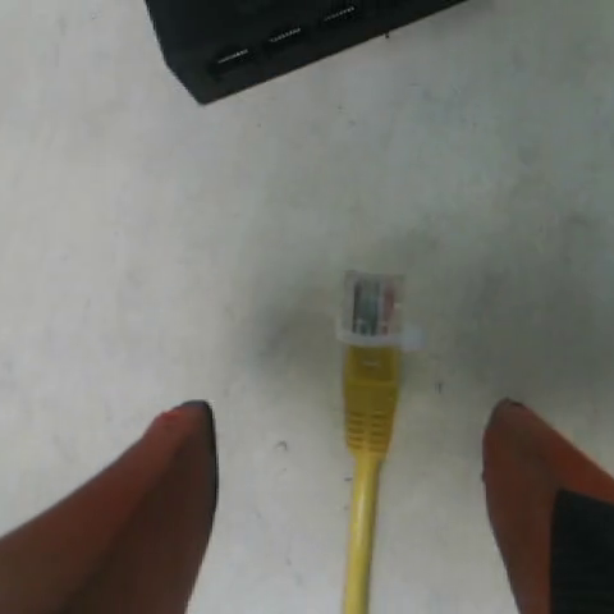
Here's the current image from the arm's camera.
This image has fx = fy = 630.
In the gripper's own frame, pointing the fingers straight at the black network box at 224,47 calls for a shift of 30 mm to the left and 70 mm up.
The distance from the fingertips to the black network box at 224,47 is 93 mm.
